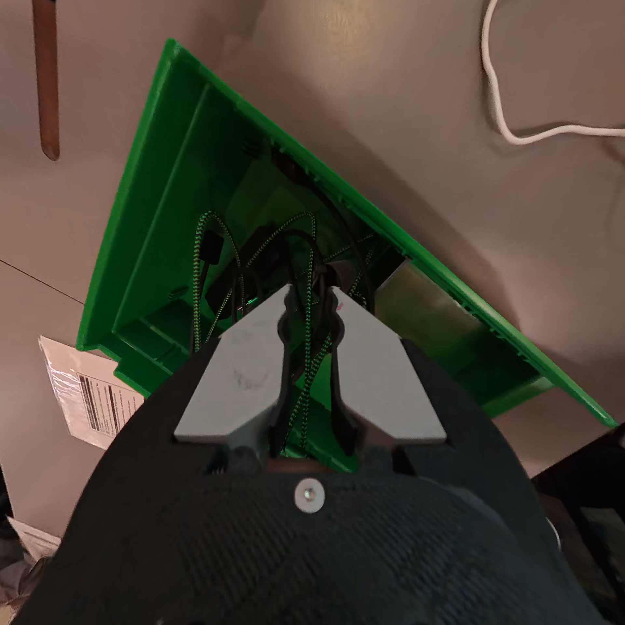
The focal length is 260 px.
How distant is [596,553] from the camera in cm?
71.9

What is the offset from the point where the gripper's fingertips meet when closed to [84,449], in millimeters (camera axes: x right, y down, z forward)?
(-414, 263, 324)

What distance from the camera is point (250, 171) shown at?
0.216 m

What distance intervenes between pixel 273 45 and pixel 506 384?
300 mm

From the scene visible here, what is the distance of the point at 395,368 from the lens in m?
0.082

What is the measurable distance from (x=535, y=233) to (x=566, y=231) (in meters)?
0.019

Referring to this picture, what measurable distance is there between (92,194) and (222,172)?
166mm

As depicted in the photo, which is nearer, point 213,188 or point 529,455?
point 213,188

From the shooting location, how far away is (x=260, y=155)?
0.210 m

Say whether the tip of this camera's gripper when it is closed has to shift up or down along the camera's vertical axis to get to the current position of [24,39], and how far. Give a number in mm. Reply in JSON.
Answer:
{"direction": "up", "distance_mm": 208}

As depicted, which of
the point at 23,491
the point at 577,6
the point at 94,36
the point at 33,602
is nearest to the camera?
the point at 33,602

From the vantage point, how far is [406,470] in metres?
0.060

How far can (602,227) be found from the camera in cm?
18.4

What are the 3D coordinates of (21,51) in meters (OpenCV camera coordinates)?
(-0.243, -0.217, 0.218)

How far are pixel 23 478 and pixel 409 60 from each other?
39.06 inches

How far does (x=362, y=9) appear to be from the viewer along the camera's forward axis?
0.541ft

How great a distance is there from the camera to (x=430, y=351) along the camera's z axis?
24.9 cm

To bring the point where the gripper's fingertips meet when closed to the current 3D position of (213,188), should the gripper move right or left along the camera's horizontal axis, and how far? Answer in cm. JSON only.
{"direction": "left", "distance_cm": 7.4}

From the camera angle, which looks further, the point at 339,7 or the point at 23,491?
the point at 23,491

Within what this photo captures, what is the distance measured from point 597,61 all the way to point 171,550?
0.939 ft

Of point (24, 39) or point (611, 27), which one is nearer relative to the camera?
point (611, 27)

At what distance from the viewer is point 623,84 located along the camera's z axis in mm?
154

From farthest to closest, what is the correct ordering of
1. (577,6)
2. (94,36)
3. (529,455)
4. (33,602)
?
(529,455), (94,36), (577,6), (33,602)

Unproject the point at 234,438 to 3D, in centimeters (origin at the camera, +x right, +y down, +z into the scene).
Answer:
(-1.9, 3.1, 6.4)

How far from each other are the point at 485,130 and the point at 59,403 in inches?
25.58

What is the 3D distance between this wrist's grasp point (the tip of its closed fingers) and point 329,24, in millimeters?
175

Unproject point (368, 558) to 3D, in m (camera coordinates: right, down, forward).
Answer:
(0.009, 0.040, 0.042)
